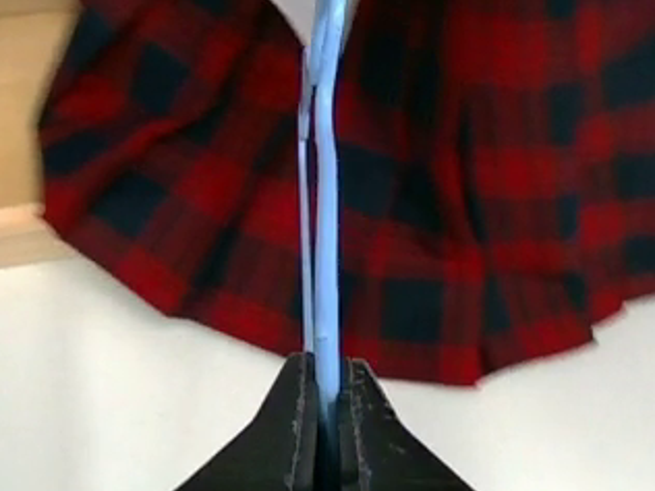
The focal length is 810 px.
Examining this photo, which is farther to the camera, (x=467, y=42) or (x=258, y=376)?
(x=258, y=376)

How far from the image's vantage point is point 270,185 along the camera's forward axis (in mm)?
528

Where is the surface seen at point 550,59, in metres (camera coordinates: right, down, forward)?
(0.111, -0.092, 0.401)

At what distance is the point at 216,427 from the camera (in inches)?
20.05

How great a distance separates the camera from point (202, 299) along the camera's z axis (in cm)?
52.8

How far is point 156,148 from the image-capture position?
1.754ft

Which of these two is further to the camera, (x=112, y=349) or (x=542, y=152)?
(x=112, y=349)

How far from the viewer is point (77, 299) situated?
1.775 ft

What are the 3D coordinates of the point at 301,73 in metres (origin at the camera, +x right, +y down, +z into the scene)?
(-0.016, -0.107, 0.510)

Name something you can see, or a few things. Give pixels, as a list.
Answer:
- light blue wire hanger (328,160)

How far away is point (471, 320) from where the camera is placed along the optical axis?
1.740ft

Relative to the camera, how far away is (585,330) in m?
0.552

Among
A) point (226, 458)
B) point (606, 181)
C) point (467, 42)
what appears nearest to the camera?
point (226, 458)

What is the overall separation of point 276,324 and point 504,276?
15.6 centimetres

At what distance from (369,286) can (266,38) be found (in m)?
0.173

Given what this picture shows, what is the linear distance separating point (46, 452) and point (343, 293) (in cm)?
20.9

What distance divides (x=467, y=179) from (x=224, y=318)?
181 millimetres

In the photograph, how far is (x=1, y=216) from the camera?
20.12 inches
